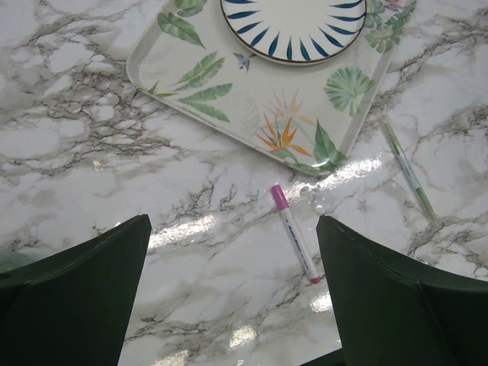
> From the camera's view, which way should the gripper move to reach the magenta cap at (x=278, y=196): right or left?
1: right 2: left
1
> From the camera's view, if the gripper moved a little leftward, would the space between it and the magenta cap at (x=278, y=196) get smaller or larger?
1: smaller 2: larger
2
